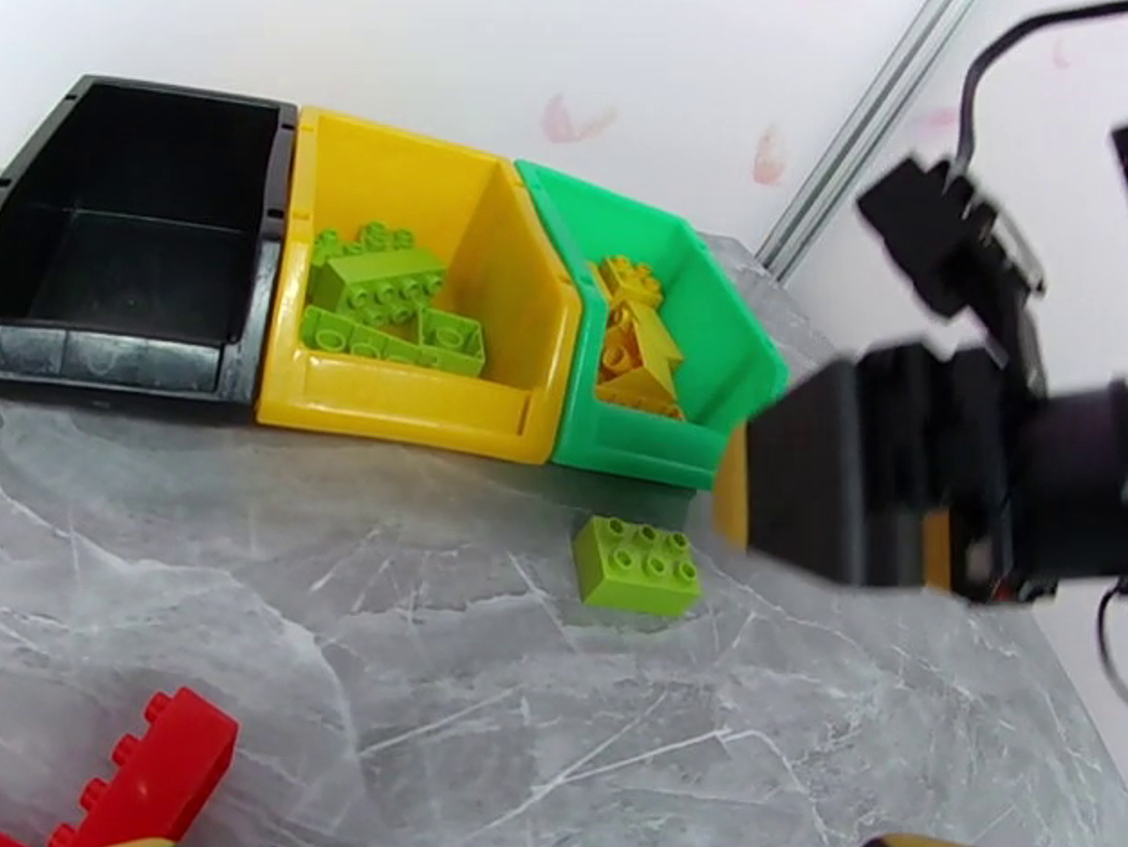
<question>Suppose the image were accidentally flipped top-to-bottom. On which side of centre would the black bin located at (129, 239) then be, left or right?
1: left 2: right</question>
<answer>1</answer>
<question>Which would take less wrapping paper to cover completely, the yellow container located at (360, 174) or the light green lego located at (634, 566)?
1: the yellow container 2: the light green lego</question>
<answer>2</answer>
